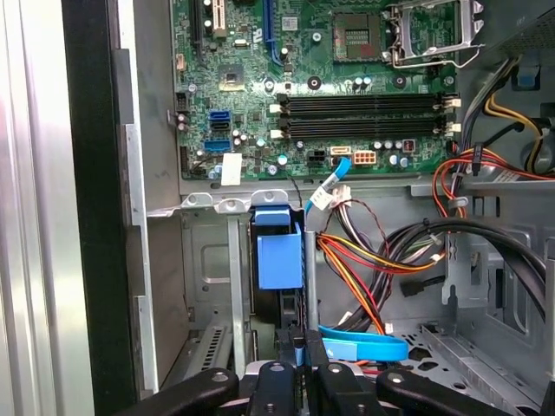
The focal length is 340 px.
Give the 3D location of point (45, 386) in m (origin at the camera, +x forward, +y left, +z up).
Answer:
(0.327, 0.224, -0.169)

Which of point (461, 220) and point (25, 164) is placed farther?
point (25, 164)

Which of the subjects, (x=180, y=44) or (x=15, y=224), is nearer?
(x=180, y=44)

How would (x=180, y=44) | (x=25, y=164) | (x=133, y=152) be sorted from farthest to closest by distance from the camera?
(x=25, y=164) > (x=180, y=44) > (x=133, y=152)

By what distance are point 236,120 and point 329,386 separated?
0.237 metres

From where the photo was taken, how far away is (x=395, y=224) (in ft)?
1.036

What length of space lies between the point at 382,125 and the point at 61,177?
0.294m

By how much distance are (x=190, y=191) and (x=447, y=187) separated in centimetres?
22.6

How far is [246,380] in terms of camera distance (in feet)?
0.360

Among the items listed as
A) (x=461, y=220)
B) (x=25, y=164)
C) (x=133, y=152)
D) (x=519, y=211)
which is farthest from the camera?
(x=25, y=164)

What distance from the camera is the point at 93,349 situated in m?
0.148

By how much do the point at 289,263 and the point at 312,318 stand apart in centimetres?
3.5

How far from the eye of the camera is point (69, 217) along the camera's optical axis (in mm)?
317

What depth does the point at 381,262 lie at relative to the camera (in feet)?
0.805

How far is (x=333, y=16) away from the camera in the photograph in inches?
11.39

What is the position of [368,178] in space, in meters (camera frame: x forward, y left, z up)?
(0.310, -0.083, 0.030)

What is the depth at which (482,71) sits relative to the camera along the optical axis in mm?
305

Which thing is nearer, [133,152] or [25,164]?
[133,152]

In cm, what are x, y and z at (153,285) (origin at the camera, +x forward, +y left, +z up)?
(22.7, 8.2, -4.9)

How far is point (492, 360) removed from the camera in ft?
0.872

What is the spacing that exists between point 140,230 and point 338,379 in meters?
0.103

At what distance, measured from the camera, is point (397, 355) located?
0.163 m

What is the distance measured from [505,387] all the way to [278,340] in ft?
0.584
